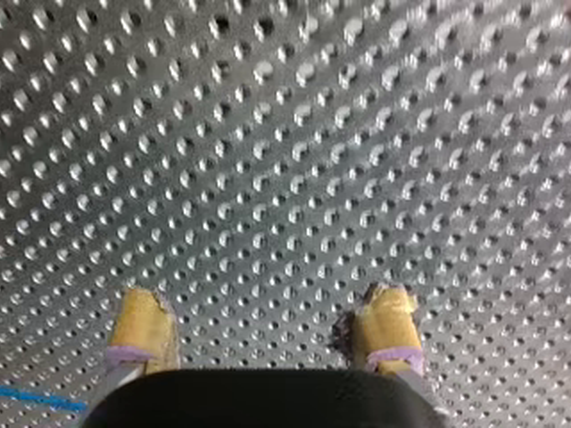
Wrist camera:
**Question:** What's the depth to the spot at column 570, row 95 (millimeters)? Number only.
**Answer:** 258

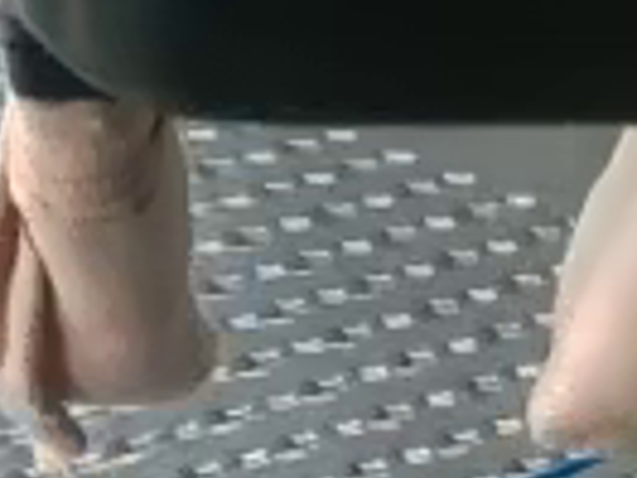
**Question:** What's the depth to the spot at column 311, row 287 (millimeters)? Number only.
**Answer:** 430

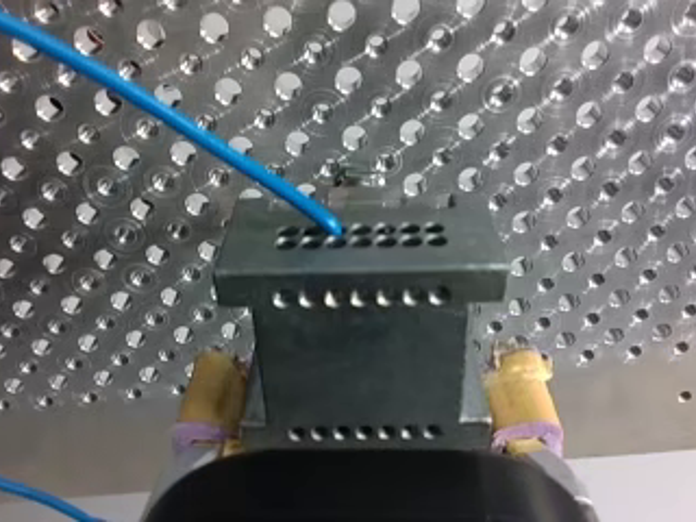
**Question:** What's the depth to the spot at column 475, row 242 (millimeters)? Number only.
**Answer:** 89

